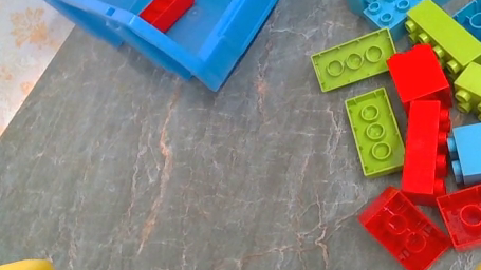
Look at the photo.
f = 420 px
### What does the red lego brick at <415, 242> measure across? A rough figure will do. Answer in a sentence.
For the red lego brick at <415, 242>, the width is 32 mm.

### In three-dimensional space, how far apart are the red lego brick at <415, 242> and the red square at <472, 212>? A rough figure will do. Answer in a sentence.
The distance separating the red lego brick at <415, 242> and the red square at <472, 212> is roughly 38 mm.

